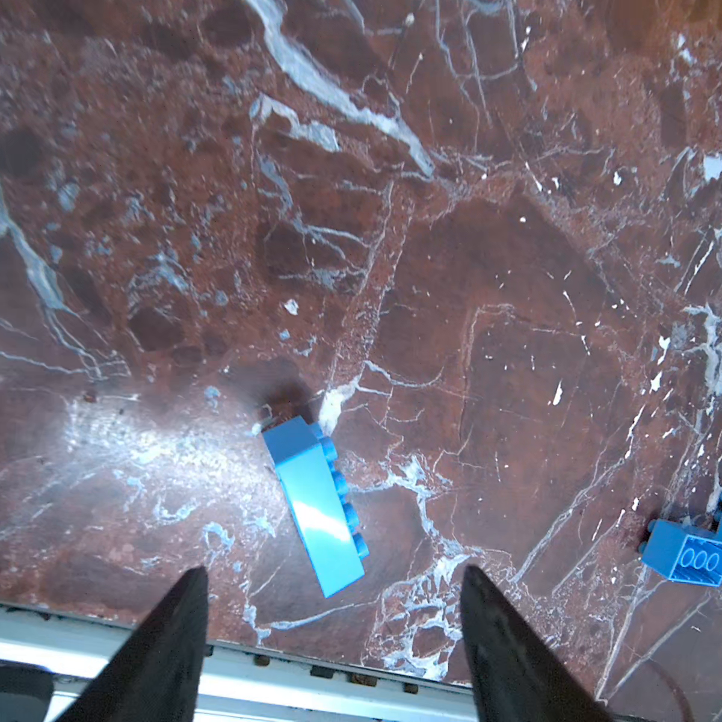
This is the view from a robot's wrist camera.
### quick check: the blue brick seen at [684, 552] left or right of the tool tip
right

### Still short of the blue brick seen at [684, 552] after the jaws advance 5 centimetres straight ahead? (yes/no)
Yes.

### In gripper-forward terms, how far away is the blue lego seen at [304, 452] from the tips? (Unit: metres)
0.06

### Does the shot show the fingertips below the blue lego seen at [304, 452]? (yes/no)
Yes.

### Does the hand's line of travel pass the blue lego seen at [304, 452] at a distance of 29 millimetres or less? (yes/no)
Yes.

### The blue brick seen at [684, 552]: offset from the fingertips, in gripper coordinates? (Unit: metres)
right: 0.24 / down: 0.14 / forward: 0.13

